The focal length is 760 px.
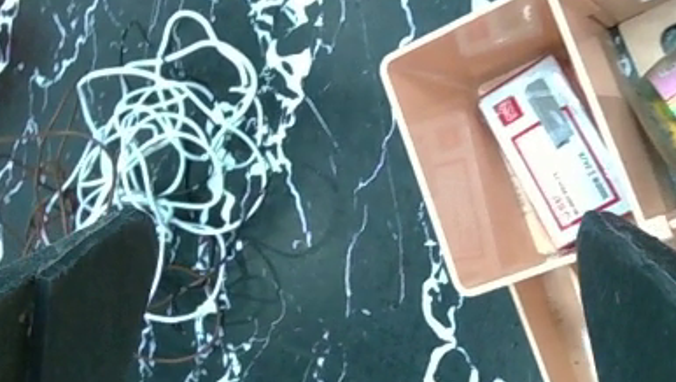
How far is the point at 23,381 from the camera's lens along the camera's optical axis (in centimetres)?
10.3

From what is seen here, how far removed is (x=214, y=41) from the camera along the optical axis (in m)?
0.403

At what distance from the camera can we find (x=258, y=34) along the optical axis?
39.1cm

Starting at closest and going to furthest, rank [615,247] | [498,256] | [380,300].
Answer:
[615,247], [498,256], [380,300]

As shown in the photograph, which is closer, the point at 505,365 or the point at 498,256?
the point at 498,256

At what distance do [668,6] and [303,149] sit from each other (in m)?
0.182

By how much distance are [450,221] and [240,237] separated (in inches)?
6.80

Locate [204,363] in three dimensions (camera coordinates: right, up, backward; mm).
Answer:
(-70, -91, -416)

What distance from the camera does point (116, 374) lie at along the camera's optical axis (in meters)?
0.135

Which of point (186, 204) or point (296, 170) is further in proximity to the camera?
point (186, 204)

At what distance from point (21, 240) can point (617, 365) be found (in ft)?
1.434

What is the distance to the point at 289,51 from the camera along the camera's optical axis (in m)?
0.381

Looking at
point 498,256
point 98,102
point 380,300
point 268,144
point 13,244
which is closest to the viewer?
point 498,256

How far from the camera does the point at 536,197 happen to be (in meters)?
0.300

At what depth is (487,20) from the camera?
0.241 metres

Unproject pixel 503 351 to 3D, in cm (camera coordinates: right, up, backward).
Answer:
(7.2, -6.9, -32.9)

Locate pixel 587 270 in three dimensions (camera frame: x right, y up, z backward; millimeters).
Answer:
(47, -15, -141)

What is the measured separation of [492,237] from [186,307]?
206mm

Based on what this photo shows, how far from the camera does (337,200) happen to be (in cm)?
37.0

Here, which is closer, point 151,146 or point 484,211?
point 484,211

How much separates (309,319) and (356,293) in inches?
1.21

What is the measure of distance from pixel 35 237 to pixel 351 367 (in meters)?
0.228

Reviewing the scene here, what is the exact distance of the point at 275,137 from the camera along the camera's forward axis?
1.270 ft
